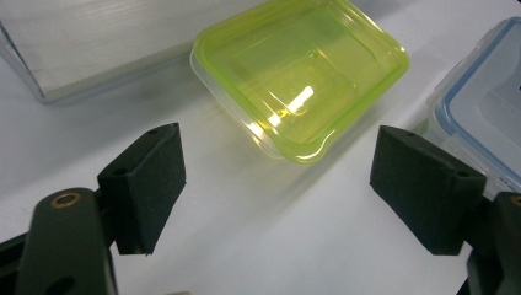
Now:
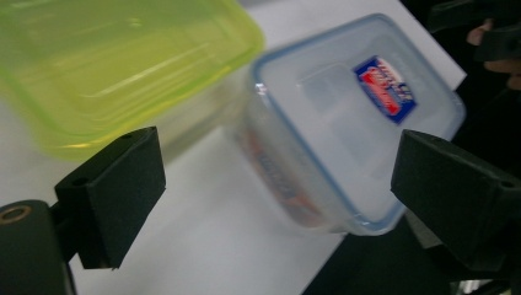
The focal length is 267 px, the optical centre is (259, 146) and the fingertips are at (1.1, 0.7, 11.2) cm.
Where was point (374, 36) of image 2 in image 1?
[518, 44]
